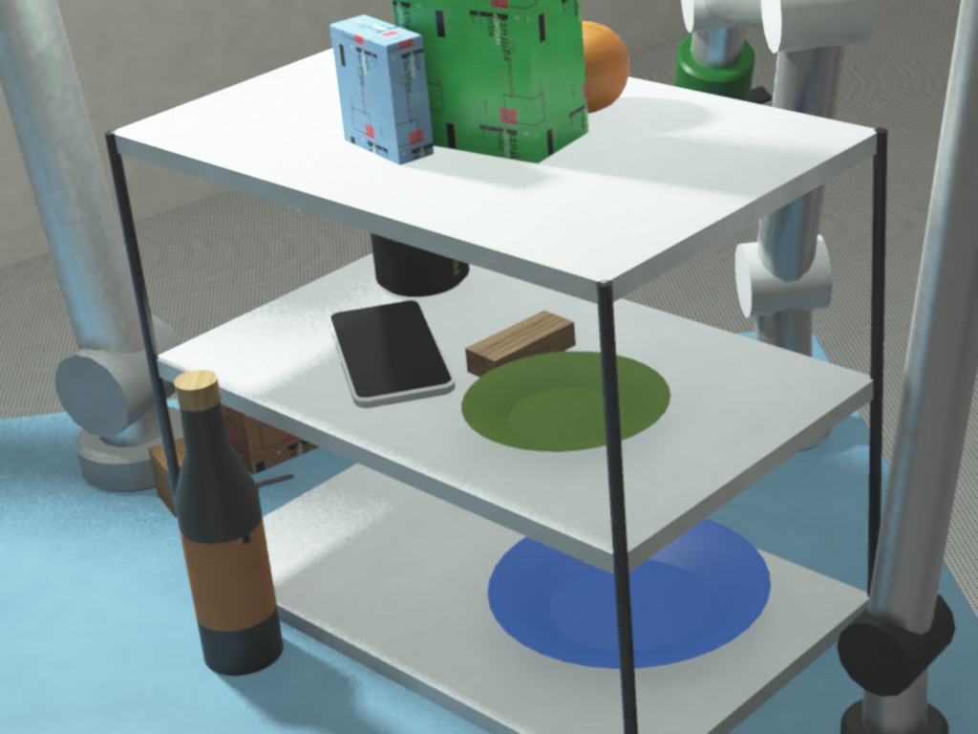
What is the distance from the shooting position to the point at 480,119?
1.199 meters

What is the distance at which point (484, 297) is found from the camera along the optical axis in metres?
1.442

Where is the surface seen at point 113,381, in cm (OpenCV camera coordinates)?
(-31.6, 1.2, 155.5)

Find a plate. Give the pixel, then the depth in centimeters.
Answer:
(562, 401), 127.2 centimeters

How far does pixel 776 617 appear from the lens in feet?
4.402

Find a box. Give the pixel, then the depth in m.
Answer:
(382, 89), 1.190 m

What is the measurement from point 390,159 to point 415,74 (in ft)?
0.197

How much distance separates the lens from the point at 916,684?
1161 millimetres

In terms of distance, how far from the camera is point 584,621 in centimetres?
135.0

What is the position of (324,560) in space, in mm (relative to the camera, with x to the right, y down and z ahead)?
(-130, 153, 1459)

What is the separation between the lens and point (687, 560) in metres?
1.405

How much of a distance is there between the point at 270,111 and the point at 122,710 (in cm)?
44.4

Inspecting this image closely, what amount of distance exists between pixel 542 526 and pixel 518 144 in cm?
24.6

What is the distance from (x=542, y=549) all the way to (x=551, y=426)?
0.663 ft

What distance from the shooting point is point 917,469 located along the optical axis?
1076 mm

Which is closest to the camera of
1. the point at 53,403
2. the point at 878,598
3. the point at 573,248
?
the point at 573,248

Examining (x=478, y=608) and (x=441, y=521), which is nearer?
(x=478, y=608)

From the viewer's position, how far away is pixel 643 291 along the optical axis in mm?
3785

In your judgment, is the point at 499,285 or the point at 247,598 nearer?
the point at 247,598
